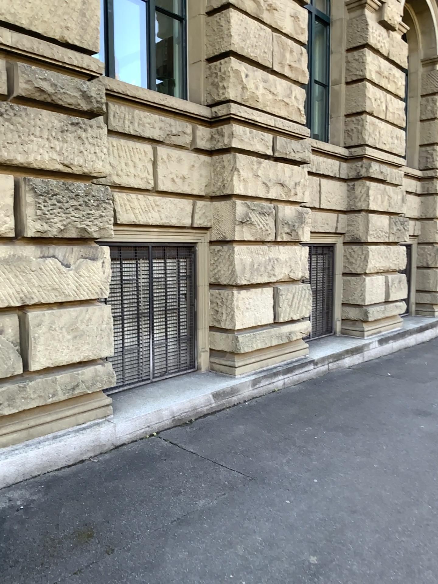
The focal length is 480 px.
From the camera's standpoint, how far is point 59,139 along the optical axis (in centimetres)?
370

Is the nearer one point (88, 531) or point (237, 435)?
point (88, 531)

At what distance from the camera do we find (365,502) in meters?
3.29

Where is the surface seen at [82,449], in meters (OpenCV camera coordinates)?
(-1.08, 1.30, 3.84)

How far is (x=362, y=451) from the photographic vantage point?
4.09 metres

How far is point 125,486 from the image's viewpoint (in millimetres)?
3447

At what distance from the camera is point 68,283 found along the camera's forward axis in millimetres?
3838

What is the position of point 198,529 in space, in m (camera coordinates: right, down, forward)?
(-0.12, 1.49, 2.95)

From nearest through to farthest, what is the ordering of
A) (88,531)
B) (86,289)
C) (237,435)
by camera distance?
(88,531), (86,289), (237,435)

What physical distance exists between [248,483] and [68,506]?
1.26m

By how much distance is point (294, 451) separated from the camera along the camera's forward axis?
409cm

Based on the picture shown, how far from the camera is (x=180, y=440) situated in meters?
4.26

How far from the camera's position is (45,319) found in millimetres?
3727

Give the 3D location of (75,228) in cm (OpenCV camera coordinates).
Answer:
(-113, -45, 381)

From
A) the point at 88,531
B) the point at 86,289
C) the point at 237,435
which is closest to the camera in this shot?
the point at 88,531

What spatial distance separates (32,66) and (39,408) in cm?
257

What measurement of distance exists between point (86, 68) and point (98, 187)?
3.06 ft

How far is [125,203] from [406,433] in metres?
3.40

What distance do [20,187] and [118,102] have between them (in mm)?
1492

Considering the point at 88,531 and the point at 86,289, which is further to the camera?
the point at 86,289

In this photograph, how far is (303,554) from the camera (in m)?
2.72

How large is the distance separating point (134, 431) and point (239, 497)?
1.23 metres
